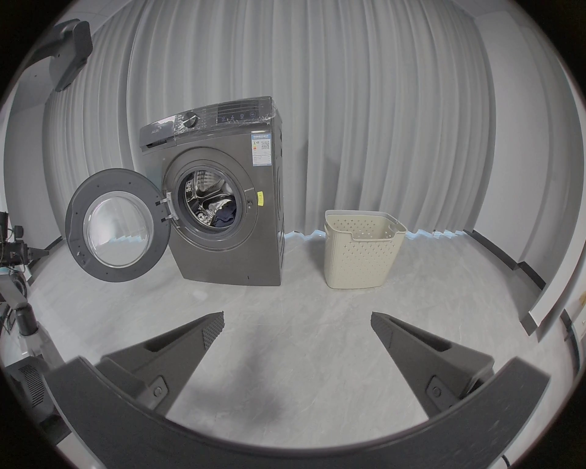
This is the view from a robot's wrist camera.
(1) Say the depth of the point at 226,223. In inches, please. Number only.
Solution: 29.1
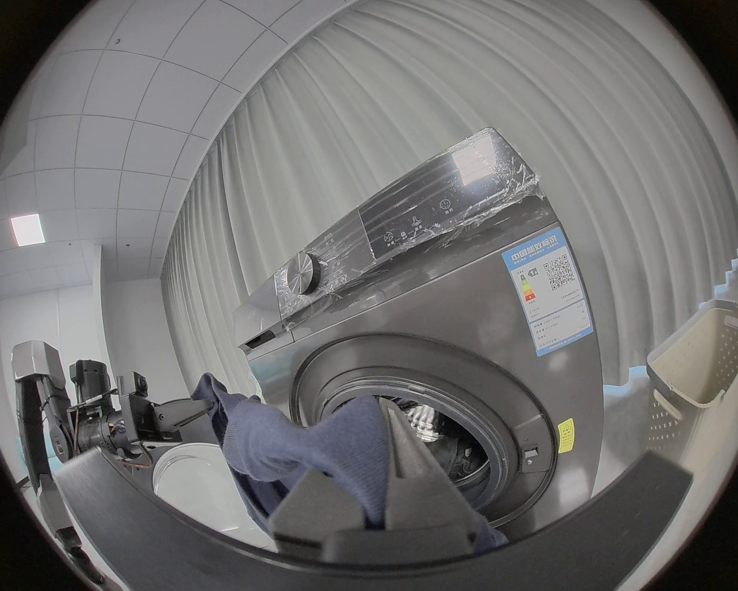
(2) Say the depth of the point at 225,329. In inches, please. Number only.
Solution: 55.5
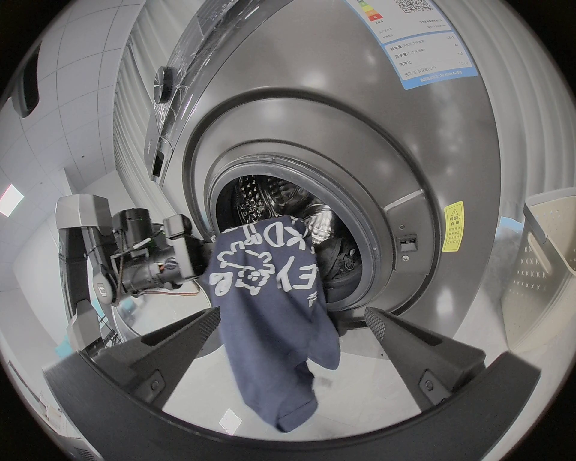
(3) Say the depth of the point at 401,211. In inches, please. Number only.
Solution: 5.1
